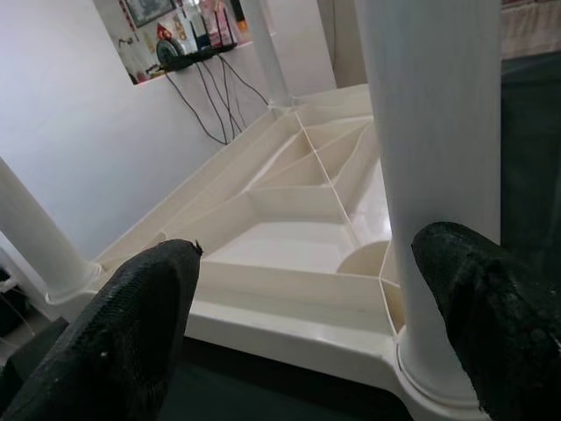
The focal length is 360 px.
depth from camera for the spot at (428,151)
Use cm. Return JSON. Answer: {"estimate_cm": 10.5}
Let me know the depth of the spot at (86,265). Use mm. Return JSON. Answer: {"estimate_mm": 328}
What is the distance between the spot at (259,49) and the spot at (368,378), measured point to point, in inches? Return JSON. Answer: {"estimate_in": 21.2}
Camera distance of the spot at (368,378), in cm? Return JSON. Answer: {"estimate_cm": 17.4}
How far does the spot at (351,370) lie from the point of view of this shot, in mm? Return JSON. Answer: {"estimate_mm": 180}
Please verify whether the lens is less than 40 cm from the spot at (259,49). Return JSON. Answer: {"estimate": false}
